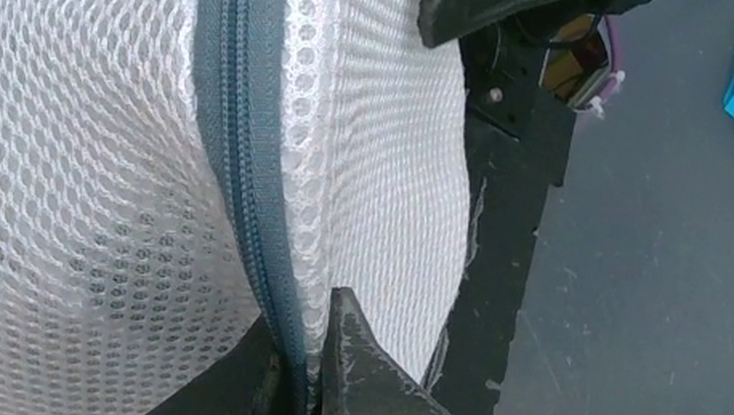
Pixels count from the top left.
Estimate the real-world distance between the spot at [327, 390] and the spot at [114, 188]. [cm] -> 5.6 cm
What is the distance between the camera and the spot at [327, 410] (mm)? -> 85 mm
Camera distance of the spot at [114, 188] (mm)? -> 121 mm
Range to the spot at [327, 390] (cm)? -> 9.2 cm
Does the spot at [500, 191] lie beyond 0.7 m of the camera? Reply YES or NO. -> NO
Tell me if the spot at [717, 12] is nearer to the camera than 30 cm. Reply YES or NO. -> NO
